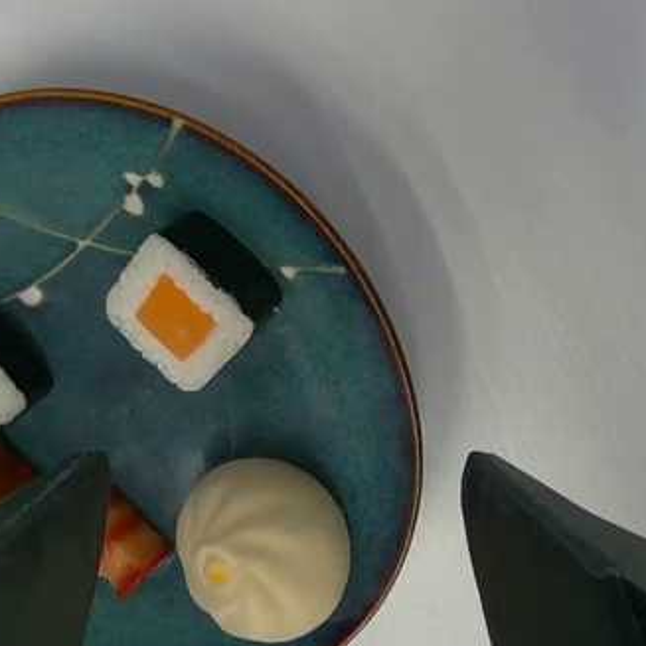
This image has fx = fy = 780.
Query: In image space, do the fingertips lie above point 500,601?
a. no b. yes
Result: b
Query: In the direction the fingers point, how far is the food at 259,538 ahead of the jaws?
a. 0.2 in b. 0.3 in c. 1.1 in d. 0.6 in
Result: c
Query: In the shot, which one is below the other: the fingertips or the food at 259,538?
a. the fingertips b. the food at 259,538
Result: b
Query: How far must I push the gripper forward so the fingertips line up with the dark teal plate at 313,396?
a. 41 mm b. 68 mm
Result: b
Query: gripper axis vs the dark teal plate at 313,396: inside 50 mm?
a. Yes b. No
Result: b
